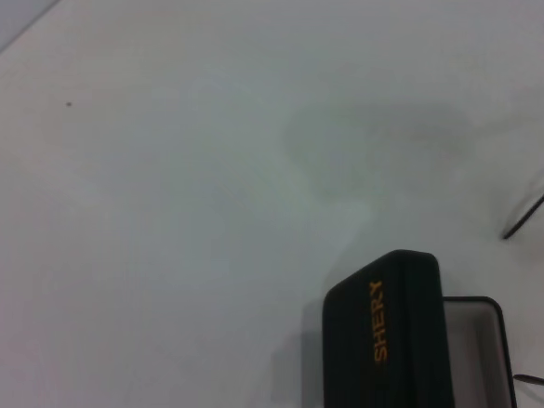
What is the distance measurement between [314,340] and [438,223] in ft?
0.288

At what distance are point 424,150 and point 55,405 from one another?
22.4 cm

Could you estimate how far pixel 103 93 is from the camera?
341 mm

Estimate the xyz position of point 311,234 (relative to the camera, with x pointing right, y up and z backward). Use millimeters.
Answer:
(20, -16, -291)

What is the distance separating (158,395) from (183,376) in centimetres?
1.4

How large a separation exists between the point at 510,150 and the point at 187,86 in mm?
186

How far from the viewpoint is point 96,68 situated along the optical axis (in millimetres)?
350

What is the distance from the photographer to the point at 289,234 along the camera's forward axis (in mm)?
292

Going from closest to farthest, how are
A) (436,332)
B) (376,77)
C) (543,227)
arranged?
(436,332), (543,227), (376,77)

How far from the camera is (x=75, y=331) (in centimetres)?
27.5

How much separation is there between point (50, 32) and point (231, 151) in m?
0.152

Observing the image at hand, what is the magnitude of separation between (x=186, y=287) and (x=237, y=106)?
11.3 cm

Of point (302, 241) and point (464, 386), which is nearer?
point (464, 386)

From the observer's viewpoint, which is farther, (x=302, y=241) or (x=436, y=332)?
(x=302, y=241)

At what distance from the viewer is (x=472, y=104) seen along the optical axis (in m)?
0.322

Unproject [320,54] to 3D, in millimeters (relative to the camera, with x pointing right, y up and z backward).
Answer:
(29, 91, -346)

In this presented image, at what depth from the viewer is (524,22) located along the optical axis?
347mm

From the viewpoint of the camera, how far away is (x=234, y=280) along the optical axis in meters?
0.282

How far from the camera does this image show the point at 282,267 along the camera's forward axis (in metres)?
0.284

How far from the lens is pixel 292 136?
320mm

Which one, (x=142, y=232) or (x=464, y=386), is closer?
(x=464, y=386)

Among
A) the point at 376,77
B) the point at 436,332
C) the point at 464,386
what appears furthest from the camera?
the point at 376,77

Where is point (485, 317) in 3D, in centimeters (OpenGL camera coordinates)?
(9.6, -5.1, -25.8)
